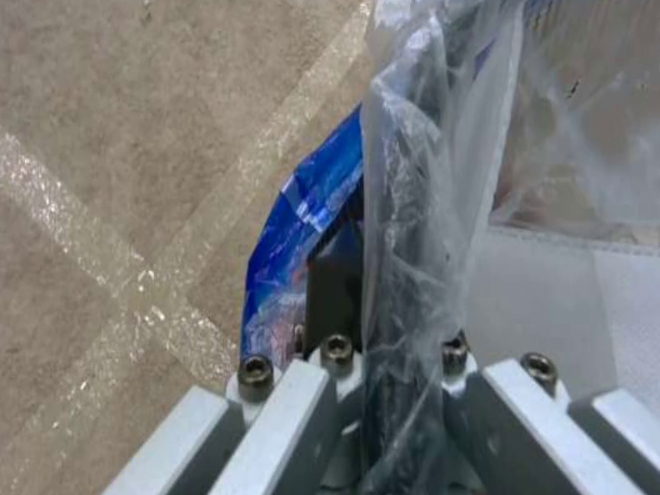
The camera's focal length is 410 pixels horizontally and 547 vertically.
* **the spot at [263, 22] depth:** 596 mm.
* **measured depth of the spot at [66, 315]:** 387 mm.
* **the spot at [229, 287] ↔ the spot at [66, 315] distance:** 154 mm.
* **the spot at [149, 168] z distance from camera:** 465 mm.
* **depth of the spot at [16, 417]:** 348 mm.
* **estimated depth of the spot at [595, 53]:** 137 mm.
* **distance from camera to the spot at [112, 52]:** 507 mm.
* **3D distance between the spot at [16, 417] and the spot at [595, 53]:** 446 mm.
